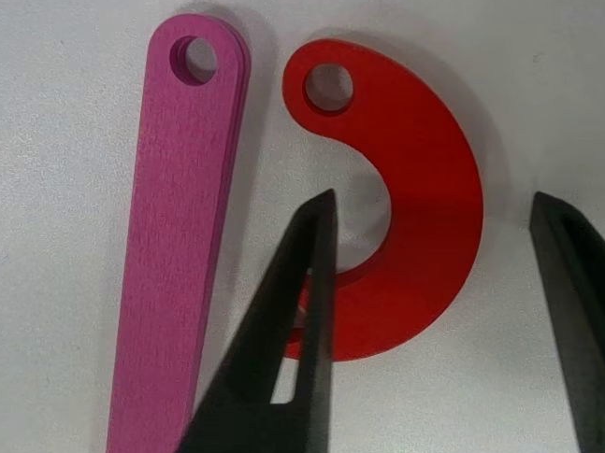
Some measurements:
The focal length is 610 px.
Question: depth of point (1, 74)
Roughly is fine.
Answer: Close to 14 centimeters.

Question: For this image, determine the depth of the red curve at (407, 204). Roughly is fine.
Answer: It's 12 centimeters away.

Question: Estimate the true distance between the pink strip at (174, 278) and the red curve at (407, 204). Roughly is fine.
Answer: 5 centimeters

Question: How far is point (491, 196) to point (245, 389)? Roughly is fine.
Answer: About 7 centimeters apart.

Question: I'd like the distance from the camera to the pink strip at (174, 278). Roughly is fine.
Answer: It's roughly 14 centimeters from the lens.

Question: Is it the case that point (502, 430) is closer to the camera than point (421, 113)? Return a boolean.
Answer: False

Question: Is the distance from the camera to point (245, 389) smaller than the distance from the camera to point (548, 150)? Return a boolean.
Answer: True

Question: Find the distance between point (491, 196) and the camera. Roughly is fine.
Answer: It's roughly 12 centimeters from the lens.

